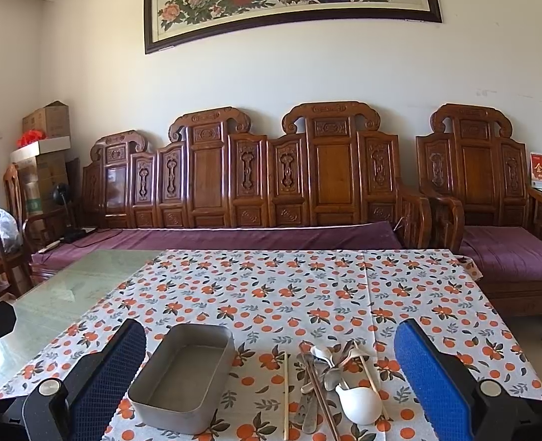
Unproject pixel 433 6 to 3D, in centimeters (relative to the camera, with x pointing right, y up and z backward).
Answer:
(90.7, 121.7, -123.7)

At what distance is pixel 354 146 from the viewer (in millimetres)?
1525

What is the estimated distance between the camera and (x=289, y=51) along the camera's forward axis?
1529 mm

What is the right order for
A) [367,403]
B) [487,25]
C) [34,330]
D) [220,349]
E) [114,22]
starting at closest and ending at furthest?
1. [367,403]
2. [220,349]
3. [34,330]
4. [487,25]
5. [114,22]

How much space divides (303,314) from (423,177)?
3.853 ft

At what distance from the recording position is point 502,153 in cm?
130.7

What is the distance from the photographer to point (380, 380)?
0.421 meters

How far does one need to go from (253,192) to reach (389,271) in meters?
1.018

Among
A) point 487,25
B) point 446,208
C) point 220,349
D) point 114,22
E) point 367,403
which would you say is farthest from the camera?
point 114,22

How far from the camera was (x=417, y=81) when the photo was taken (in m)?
1.410

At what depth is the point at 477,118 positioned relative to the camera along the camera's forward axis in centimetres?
132.9

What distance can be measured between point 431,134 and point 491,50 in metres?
0.712

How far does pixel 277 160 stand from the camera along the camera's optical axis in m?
1.634

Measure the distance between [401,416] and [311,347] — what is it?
0.216 meters

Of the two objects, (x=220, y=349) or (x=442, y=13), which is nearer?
(x=220, y=349)

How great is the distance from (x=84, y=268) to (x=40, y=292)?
0.686 ft

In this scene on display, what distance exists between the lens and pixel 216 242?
1432 millimetres

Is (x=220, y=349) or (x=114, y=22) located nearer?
(x=220, y=349)

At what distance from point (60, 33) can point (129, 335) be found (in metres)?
2.925

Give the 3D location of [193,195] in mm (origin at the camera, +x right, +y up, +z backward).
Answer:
(-452, 151, -1761)

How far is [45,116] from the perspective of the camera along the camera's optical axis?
68.12 inches

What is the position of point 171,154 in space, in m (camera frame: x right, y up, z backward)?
(-0.610, 0.408, -1.790)
